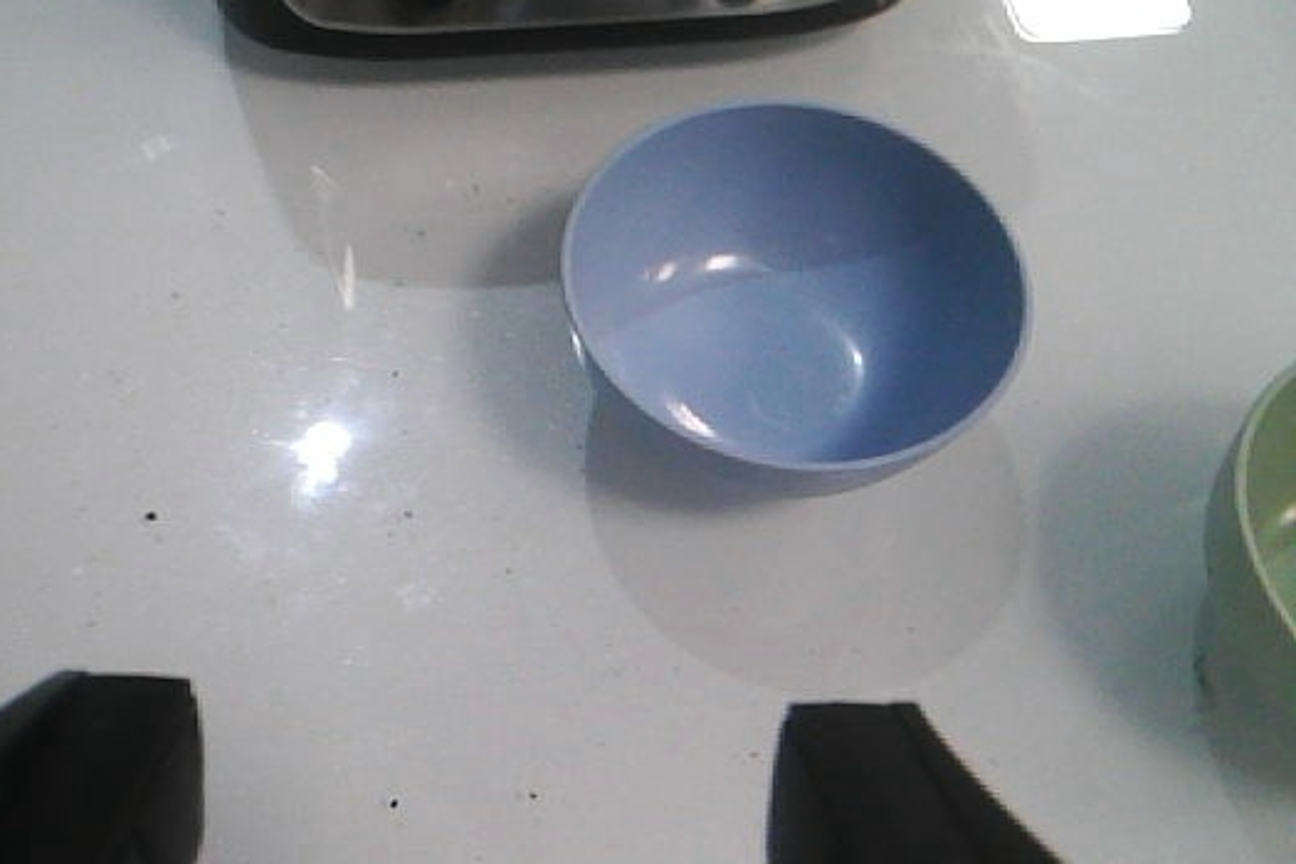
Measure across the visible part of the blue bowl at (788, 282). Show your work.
Physical size ≈ 13.2 cm
Edges: (592, 183), (998, 391)
Size in pixels = sqrt((998 - 592)^2 + (391 - 183)^2) = 456 px
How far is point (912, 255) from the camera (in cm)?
38.5
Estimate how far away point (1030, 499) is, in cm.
37.8
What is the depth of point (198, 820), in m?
0.11
